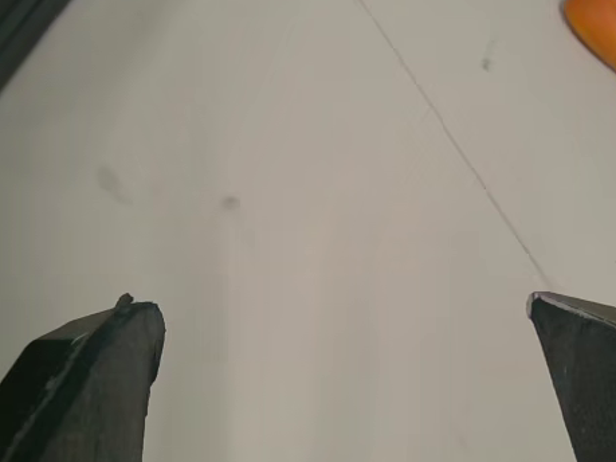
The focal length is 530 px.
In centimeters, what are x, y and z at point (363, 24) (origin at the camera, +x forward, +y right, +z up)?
(31.9, 3.3, 12.3)

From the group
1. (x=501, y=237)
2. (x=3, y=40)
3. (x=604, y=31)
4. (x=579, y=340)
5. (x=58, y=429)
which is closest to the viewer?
(x=58, y=429)

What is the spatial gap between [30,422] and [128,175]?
6.74 inches

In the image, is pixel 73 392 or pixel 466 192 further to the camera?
pixel 466 192

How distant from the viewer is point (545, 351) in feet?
0.317

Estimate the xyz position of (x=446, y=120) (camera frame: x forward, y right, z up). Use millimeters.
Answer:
(314, 82, 66)

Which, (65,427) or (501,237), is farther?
(501,237)

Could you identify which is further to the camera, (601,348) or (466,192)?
(466,192)

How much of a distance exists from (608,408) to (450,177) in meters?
0.231

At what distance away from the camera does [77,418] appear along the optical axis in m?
0.062

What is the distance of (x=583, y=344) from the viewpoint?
0.268 feet

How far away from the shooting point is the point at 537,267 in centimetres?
28.9

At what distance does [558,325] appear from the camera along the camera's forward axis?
9.1 cm

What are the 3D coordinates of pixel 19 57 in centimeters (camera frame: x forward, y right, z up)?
(20.6, -11.2, 6.7)

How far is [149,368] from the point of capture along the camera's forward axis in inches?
3.84

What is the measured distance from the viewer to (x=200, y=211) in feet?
0.732

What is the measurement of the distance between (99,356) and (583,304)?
3.03 inches

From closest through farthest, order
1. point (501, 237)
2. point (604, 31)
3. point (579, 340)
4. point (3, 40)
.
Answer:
point (579, 340) < point (3, 40) < point (501, 237) < point (604, 31)

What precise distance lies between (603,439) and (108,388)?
7.2 centimetres

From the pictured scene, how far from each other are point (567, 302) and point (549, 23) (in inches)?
16.10

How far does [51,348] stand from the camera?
0.228ft

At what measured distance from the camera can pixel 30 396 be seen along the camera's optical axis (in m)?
0.061

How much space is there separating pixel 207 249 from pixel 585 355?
16.1 centimetres
